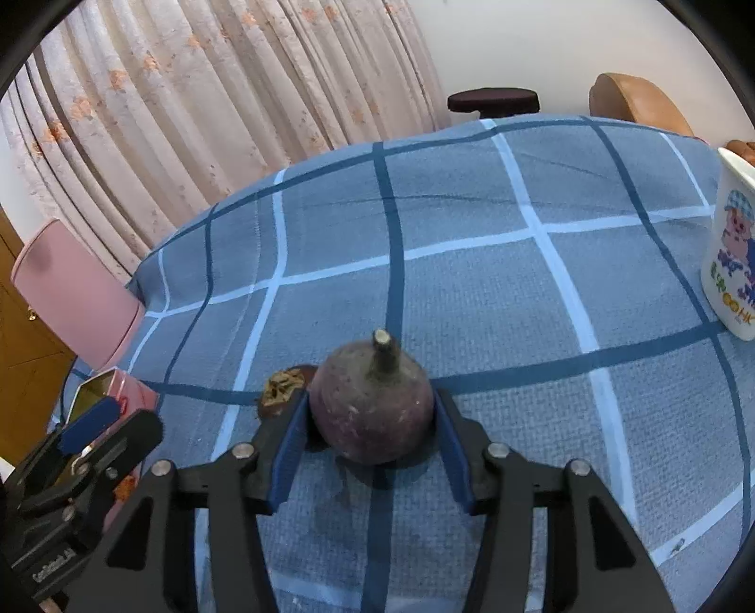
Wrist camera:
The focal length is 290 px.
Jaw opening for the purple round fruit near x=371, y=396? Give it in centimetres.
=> Around 4.6 centimetres.
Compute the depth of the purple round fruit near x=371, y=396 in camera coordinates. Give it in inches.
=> Around 3.7 inches.
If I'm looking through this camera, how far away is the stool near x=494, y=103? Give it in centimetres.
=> Around 122.4 centimetres.
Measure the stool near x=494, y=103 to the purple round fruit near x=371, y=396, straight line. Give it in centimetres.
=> Around 189.8 centimetres.
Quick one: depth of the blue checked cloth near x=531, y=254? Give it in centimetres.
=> Around 16.1 centimetres.
